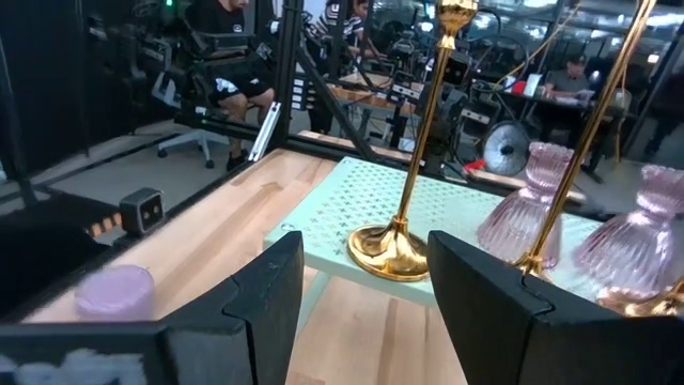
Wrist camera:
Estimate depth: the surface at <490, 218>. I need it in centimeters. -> The camera is 31.4 centimeters from the surface at <490, 218>.
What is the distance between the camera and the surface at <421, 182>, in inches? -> 16.0 inches.
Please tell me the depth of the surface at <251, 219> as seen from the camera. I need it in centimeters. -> It's 53.2 centimeters away.
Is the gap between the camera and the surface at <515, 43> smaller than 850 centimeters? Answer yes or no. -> Yes
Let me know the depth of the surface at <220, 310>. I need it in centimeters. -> Maybe 6.0 centimeters.
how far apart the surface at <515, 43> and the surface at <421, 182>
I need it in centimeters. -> The distance is about 410.4 centimeters.
